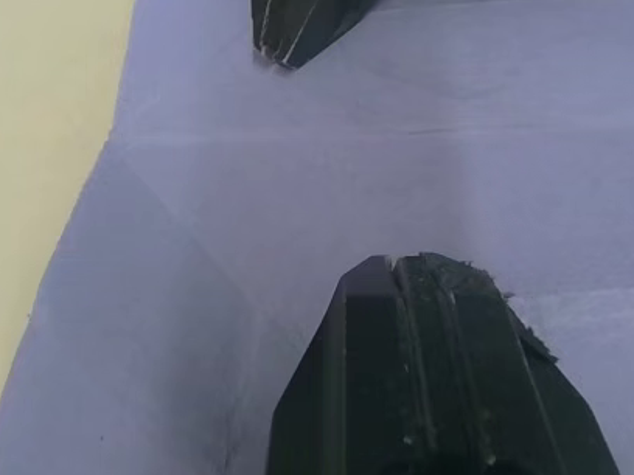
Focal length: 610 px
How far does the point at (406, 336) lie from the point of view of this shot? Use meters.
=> ~0.066 m
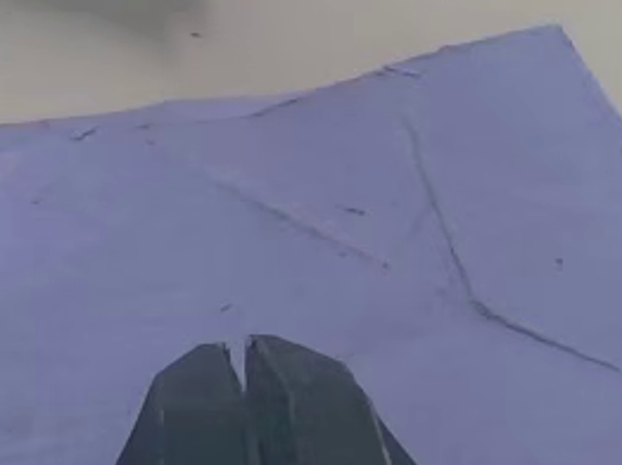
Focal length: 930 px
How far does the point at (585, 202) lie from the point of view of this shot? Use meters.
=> ~0.129 m
